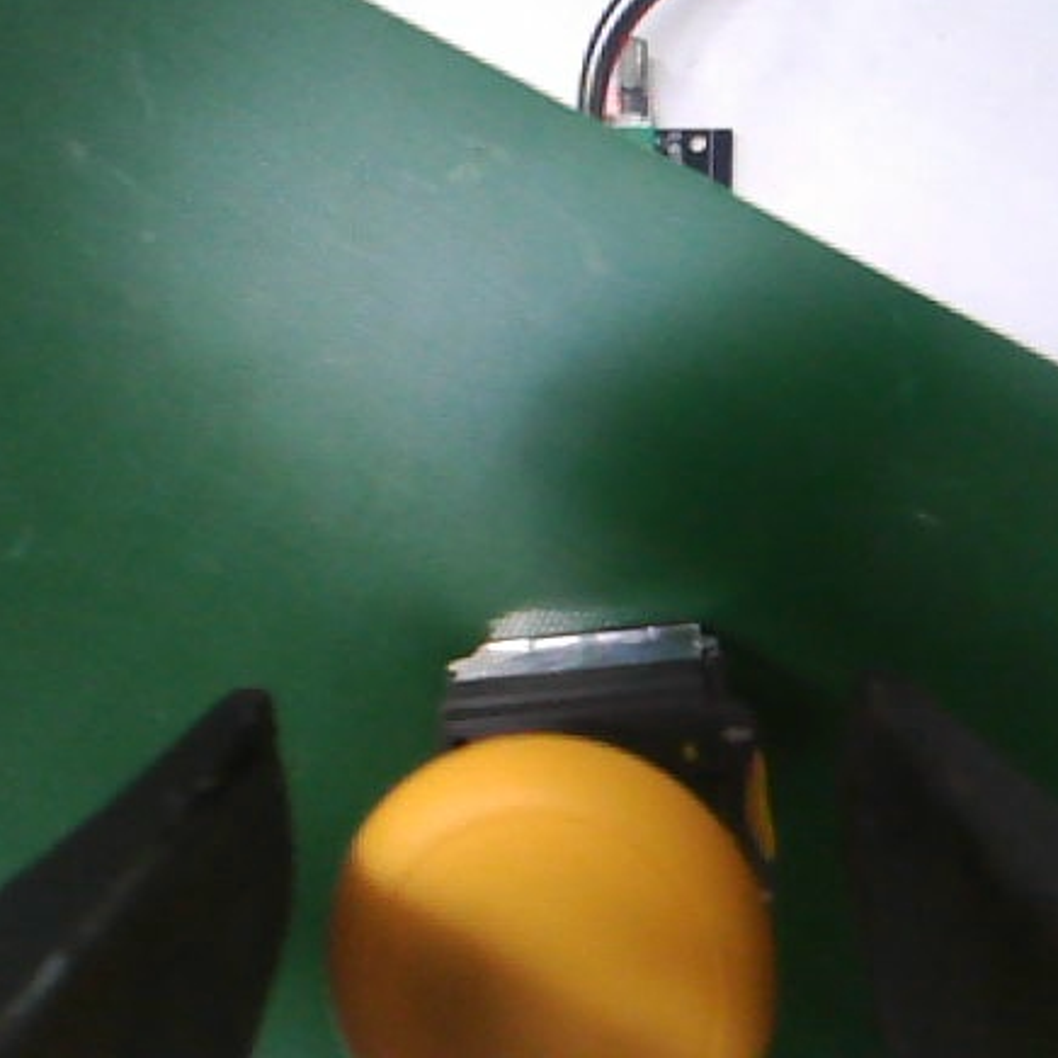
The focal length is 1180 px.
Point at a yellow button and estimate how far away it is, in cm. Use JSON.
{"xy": [544, 901], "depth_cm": 10.2}
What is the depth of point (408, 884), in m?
0.105
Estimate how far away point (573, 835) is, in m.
0.105
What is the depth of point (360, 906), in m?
0.106
